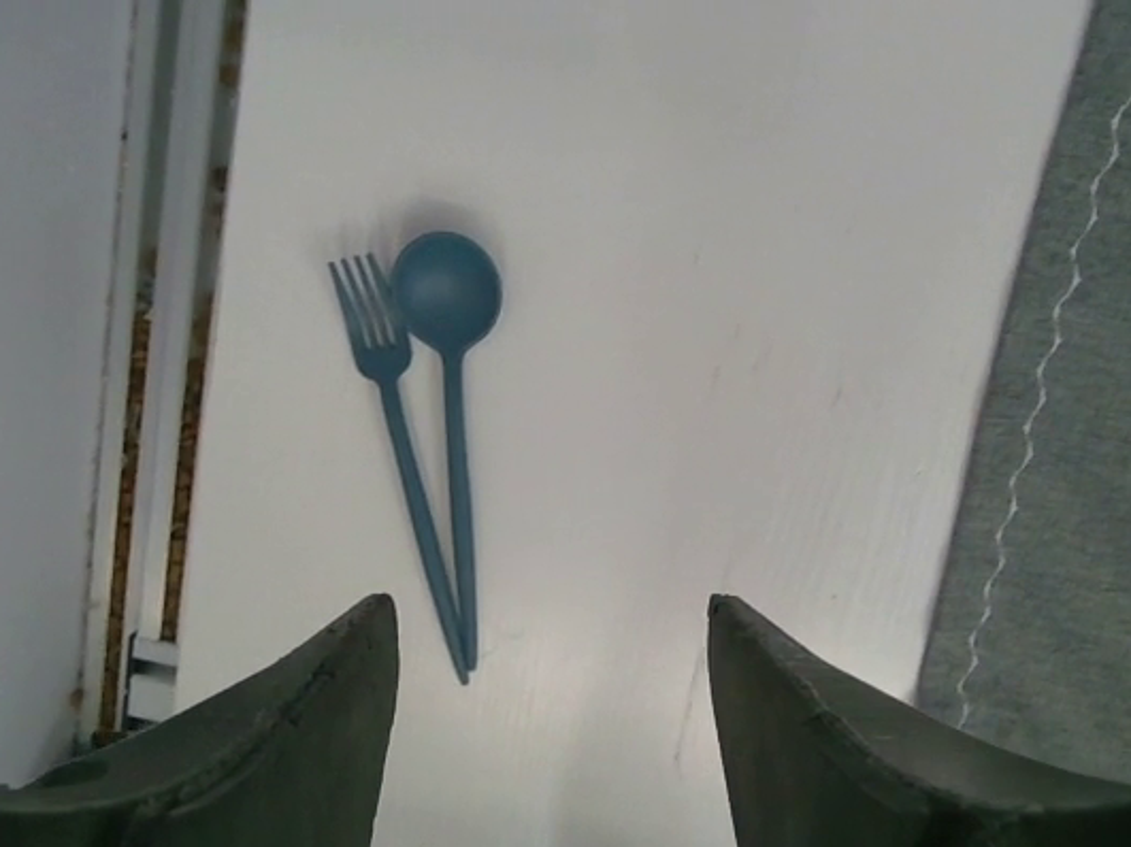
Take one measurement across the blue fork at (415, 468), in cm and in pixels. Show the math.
Actual span ≈ 15.7 cm
Edge pixels: (355, 256), (461, 628)
Span in the image = √((461 − 355)² + (628 − 256)²) = 387 px
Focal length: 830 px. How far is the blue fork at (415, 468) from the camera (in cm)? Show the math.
Distance = focal length × actual span ÷ span in the image = 830 × 15.7 ÷ 387 = 33.7 cm
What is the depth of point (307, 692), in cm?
9.8
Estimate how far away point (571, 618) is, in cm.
35.6
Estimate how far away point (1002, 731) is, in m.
0.36
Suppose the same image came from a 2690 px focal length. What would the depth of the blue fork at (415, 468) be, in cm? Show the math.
Distance = focal length × actual span ÷ span in the image = 2690 × 15.7 ÷ 387 = 109.1 cm
